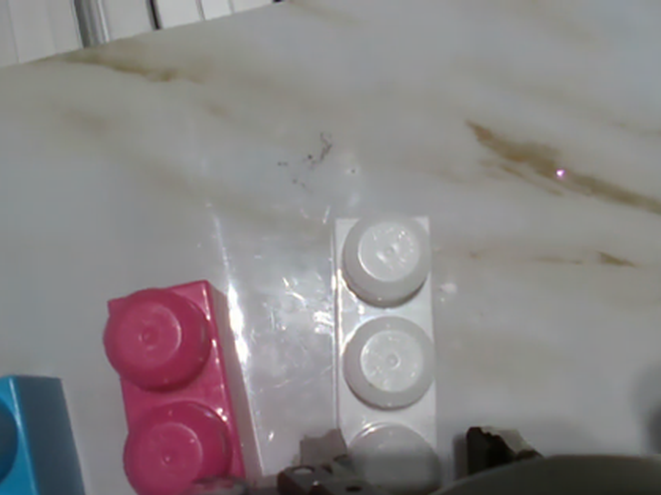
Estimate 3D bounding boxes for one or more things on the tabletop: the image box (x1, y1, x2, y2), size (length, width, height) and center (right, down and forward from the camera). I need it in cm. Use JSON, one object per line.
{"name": "white toy brick", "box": [333, 214, 437, 460], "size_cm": [7.4, 3.0, 3.8], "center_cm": [1.7, 2.7, 22.5]}

